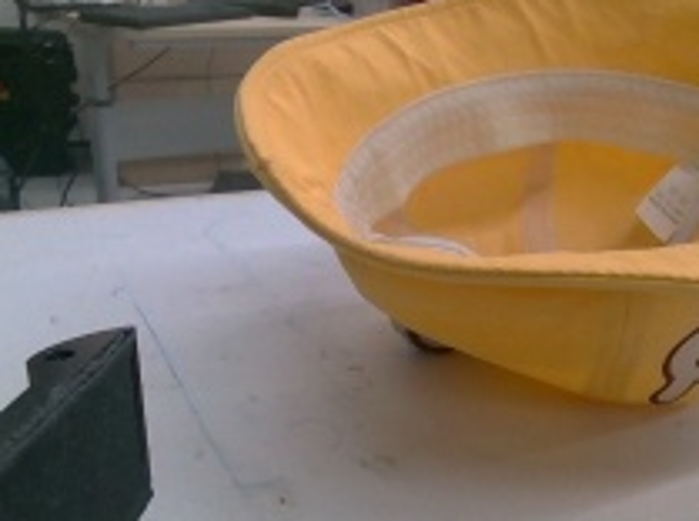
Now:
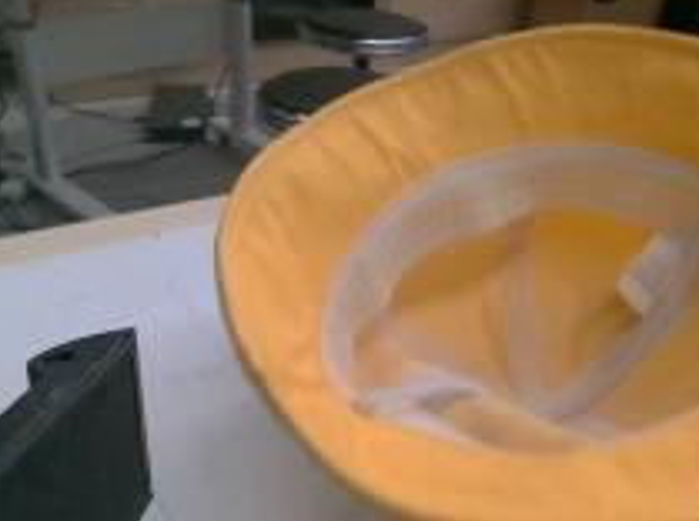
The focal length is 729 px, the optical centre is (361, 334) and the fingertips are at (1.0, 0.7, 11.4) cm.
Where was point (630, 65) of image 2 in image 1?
out of view
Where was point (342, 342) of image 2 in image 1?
[358, 216]
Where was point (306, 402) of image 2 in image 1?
[320, 211]
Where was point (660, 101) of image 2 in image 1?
[674, 30]
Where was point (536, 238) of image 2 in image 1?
[559, 177]
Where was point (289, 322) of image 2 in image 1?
[304, 163]
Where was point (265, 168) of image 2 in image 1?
[291, 51]
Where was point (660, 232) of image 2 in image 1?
[679, 163]
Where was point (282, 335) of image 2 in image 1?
[297, 167]
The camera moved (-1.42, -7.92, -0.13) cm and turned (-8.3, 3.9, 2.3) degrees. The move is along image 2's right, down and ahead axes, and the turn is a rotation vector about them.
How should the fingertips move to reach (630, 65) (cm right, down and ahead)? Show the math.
In image 1: out of view, so can't triangulate
Estimated depth: about 28.1 cm
Right of the camera = (x - centre x) * depth / focal length = (630 - 361) * 28.1 / 729 = 10.4 cm
Down from the camera = (y - centre y) * depth / focal length = (65 - 334) * 28.1 / 729 = -10.4 cm
From the fingertips = (right, down, depth) - fingertips = (10.4, -10.4, 28.1) - (1.0, 0.7, 11.4) = (9.4, -11.1, 16.7) cm
Is that point where the fingertips would close? no
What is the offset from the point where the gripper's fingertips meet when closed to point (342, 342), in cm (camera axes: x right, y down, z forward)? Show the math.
In image 1: (358, 216)
Lens distortion: small
Corrected for the turn = (358, 216) rotated by (8.3, -3.9, -2.3) degrees = (300, 105)
Shift in y = 105 - 342 = -237 px
Pixels from centre = 105 - 334 = -229 px
Depth = (focal length * move down - pixels from centre * move ahead) / shift = (729 * (-7.92) - (-229) * (-0.13)) / (-237) = (-5773.68 - 29.77) / (-237) = -5803.45 / (-237) = 24.5 cm
Right of the camera = (x - centre x) * depth / focal length = (342 - 361) * 24.5 / 729 = -0.6 cm
Down from the camera = (y - centre y) * depth / focal length = (342 - 334) * 24.5 / 729 = 0.3 cm
From the fingertips = (right, down, depth) - fingertips = (-0.6, 0.3, 24.5) - (1.0, 0.7, 11.4) = (-1.6, -0.4, 13.1) cm
Is that point where the fingertips would close? no
